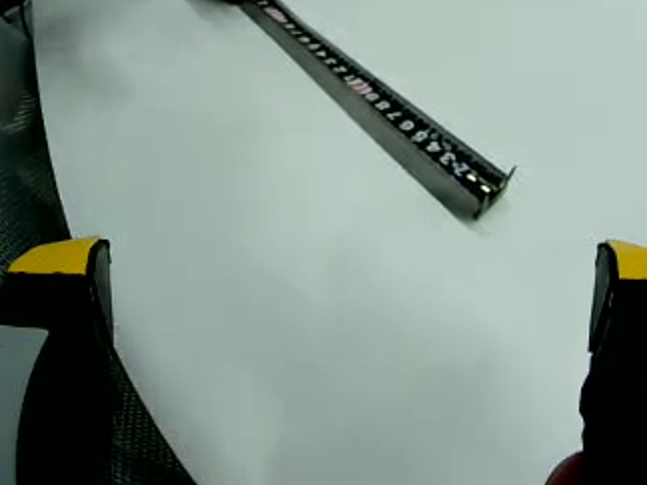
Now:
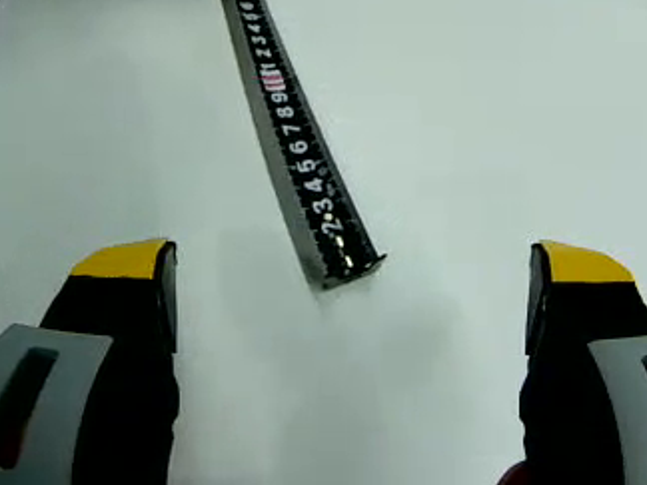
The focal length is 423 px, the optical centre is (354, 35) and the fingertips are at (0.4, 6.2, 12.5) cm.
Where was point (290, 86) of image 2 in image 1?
[376, 87]
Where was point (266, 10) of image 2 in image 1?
[321, 38]
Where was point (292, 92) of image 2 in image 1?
[380, 90]
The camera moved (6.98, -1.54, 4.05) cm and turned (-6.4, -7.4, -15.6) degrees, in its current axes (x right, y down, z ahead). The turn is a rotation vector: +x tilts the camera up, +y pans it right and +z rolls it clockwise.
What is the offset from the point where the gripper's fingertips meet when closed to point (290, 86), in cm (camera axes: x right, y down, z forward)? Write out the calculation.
In image 1: (376, 87)
Lens distortion: small
Corrected for the turn = (376, 87) rotated by (6.4, 7.4, 15.6) degrees = (422, 52)
Shift in x = 422 - 290 = 132 px
Pixels from centre = 422 - 354 = 68 px
Depth = (focal length * move right - pixels from centre * move ahead) / shift = (423 * 6.98 - 68 * 4.05) / 132 = (2952.54 - 275.4) / 132 = 2677.14 / 132 = 20.3 cm
Right of the camera = (x - centre x) * depth / focal length = (290 - 354) * 20.3 / 423 = -3.1 cm
Down from the camera = (y - centre y) * depth / focal length = (86 - 35) * 20.3 / 423 = 2.4 cm
From the fingertips = (right, down, depth) - fingertips = (-3.1, 2.4, 20.3) - (0.4, 6.2, 12.5) = (-3.5, -3.8, 7.8) cm
Between the fingers? no
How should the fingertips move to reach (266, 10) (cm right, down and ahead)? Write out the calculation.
In image 1: (321, 38)
Lens distortion: small
Corrected for the turn = (321, 38) rotated by (6.4, 7.4, 15.6) degrees = (382, -10)
Shift in x = 382 - 266 = 116 px
Pixels from centre = 382 - 354 = 28 px
Depth = (focal length * move right - pixels from centre * move ahead) / shift = (423 * 6.98 - 28 * 4.05) / 116 = (2952.54 - 113.4) / 116 = 2839.14 / 116 = 24.5 cm
Right of the camera = (x - centre x) * depth / focal length = (266 - 354) * 24.5 / 423 = -5.1 cm
Down from the camera = (y - centre y) * depth / focal length = (10 - 35) * 24.5 / 423 = -1.4 cm
From the fingertips = (right, down, depth) - fingertips = (-5.1, -1.4, 24.5) - (0.4, 6.2, 12.5) = (-5.5, -7.6, 12.0) cm
Between the fingers? no
